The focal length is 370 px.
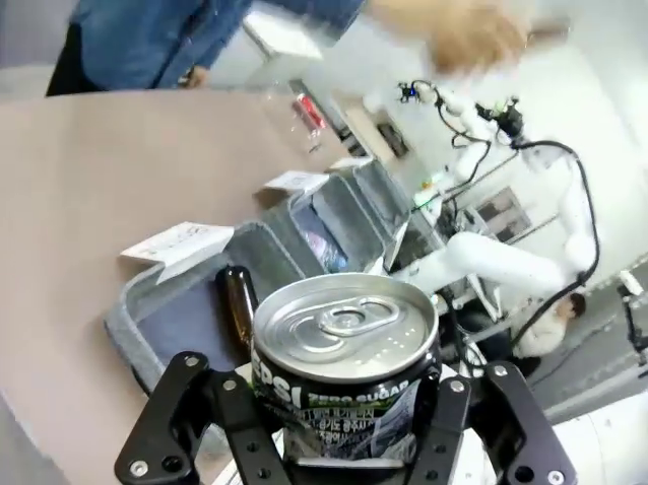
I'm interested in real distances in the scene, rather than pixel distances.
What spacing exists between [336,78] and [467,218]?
2007 millimetres

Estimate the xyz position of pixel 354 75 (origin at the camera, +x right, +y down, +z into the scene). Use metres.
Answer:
(0.314, -1.697, 3.474)

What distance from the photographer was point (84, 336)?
0.35 meters

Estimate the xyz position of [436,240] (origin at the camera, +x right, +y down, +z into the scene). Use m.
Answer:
(0.684, -0.011, 2.176)

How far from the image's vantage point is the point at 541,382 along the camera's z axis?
2750 millimetres

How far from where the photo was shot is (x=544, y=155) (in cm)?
99.4

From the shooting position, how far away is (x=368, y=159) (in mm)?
1080

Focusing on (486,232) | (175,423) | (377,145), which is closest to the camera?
(175,423)

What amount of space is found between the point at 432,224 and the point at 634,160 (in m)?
2.30

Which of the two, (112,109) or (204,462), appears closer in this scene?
(204,462)

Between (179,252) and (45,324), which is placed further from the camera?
(179,252)

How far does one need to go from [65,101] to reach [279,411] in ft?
2.03

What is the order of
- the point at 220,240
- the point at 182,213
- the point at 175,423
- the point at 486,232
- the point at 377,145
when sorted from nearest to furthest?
the point at 175,423, the point at 220,240, the point at 182,213, the point at 377,145, the point at 486,232

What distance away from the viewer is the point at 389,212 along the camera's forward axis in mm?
1191

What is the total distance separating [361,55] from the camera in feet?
10.96

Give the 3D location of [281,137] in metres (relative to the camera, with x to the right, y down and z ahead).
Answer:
(-0.113, -0.282, 0.957)

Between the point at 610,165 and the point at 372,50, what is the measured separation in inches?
100.93

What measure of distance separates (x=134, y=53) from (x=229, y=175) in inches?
13.17

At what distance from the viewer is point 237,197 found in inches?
27.49

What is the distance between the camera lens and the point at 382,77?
335.7 cm

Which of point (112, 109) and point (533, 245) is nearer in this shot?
point (112, 109)

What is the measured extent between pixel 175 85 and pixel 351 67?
308.2 centimetres

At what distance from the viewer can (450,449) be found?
7.7 centimetres
